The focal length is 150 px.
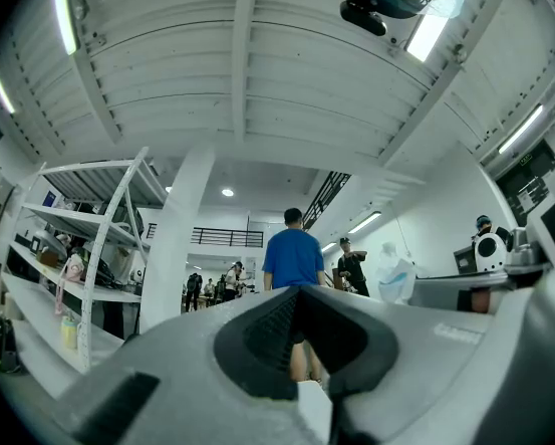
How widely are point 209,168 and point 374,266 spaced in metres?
4.011

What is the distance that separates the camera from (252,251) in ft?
19.743

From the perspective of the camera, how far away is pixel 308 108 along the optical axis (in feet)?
4.447

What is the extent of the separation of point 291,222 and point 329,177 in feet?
9.378

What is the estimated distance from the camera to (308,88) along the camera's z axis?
3.803 feet

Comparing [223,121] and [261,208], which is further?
[261,208]

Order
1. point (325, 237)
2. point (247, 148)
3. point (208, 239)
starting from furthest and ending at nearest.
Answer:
point (208, 239)
point (325, 237)
point (247, 148)

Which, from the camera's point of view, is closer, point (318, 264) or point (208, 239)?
point (318, 264)

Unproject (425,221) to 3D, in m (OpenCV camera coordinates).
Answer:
(2.707, 0.017, 2.063)

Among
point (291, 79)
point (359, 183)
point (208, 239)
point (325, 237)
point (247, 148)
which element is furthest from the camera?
point (208, 239)

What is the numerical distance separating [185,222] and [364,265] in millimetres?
4147

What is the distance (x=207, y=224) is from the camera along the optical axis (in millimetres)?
6343

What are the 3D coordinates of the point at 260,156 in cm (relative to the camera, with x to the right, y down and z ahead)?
(-21.4, -79.0, 171.8)

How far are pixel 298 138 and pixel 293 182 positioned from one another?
479.3cm

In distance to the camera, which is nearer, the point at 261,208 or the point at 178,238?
the point at 178,238

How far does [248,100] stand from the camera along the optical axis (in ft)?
4.277

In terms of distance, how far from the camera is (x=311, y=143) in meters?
1.764

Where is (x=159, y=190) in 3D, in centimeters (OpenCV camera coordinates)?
(-100.8, -25.7, 111.2)

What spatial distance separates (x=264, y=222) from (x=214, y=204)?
257.3 centimetres

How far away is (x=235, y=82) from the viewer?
1004 millimetres

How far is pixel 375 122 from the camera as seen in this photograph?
1.374m

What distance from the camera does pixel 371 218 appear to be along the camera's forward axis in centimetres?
286.5

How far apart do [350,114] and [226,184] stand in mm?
5970
